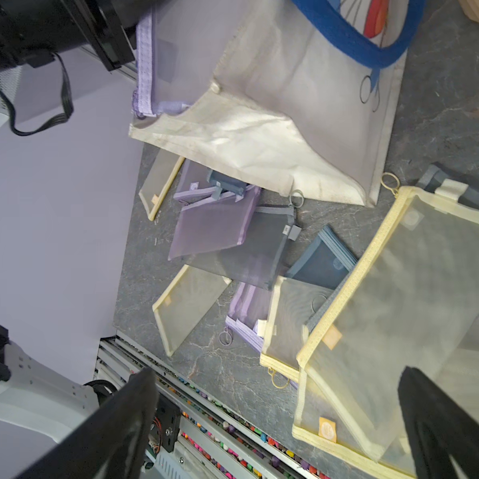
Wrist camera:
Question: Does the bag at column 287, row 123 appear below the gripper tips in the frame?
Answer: No.

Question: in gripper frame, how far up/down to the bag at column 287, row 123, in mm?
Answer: Shift 66 mm up.

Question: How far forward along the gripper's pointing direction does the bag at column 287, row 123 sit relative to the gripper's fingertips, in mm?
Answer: Approx. 155 mm.

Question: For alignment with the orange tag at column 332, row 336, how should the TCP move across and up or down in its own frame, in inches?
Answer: You'd move 2.7 in right and 6.8 in down.

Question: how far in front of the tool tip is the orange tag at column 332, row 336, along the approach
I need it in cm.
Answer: About 18.7 cm, forward only.

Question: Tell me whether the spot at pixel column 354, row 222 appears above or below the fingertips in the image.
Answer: The spot at pixel column 354, row 222 appears above the fingertips in the image.

